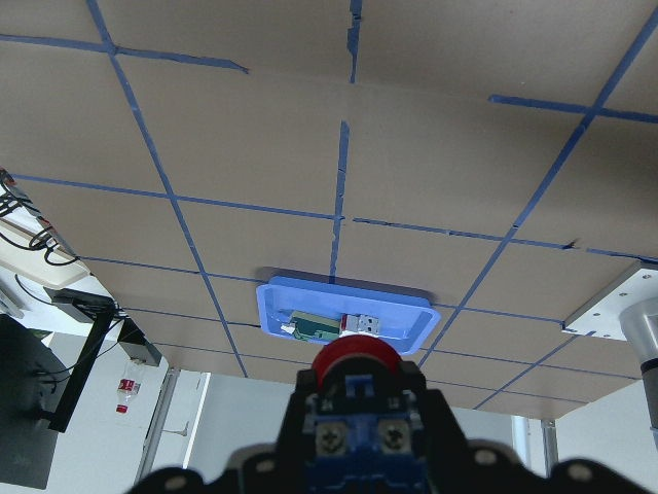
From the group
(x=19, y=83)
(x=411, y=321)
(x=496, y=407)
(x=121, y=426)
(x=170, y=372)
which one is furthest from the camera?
(x=121, y=426)

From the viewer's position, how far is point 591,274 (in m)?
0.698

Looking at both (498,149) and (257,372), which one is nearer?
(498,149)

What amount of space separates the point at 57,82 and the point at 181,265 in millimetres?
404

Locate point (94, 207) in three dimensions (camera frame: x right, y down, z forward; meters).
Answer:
(-0.363, -0.063, 0.736)

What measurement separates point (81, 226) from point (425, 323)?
624mm

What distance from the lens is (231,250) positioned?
78.9 cm

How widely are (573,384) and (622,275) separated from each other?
0.528 metres

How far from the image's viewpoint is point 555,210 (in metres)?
0.586

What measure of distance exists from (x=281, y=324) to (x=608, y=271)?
61.9 cm

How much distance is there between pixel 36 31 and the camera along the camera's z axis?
46.4 centimetres

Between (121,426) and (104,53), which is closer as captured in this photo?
(104,53)

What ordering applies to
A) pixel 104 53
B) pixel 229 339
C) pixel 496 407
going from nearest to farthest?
1. pixel 104 53
2. pixel 229 339
3. pixel 496 407

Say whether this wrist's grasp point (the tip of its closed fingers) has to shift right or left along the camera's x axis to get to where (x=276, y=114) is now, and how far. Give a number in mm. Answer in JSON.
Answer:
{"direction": "left", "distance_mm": 70}

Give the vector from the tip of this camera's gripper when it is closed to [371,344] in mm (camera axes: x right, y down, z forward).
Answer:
(4, -20, 28)

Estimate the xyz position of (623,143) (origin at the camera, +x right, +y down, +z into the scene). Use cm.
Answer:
(29.9, -10.7, 48.4)

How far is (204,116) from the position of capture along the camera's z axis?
20.93 inches

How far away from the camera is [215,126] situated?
0.542m

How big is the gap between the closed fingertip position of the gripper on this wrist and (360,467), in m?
0.036

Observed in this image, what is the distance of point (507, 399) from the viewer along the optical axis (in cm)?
129.0

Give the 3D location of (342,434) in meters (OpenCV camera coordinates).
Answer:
(0.003, 0.050, 0.128)

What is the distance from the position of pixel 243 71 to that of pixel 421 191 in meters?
0.255

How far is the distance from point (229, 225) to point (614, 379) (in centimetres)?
90.2

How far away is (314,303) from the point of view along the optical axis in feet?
3.019

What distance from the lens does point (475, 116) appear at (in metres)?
0.480

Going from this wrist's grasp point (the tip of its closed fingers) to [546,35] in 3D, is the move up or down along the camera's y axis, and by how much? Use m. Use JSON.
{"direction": "up", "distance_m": 0.235}

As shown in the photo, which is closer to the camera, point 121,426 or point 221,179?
point 221,179
